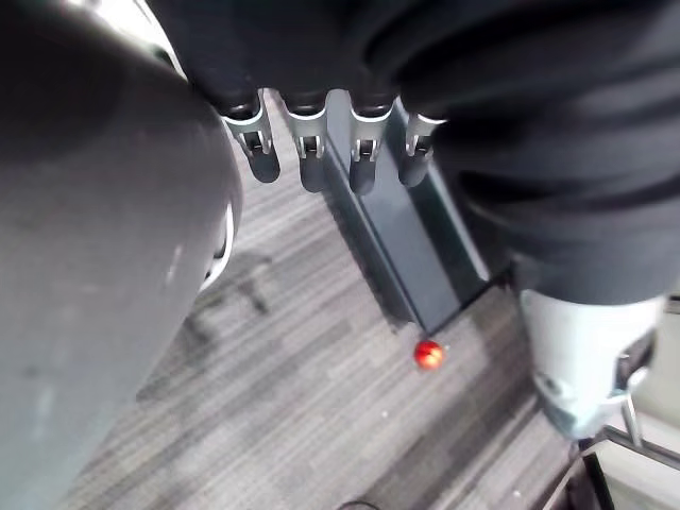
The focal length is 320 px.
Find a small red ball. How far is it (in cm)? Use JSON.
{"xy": [428, 353], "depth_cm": 70.3}
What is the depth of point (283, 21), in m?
0.06
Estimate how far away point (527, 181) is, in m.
0.06
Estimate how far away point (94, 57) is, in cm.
6.9
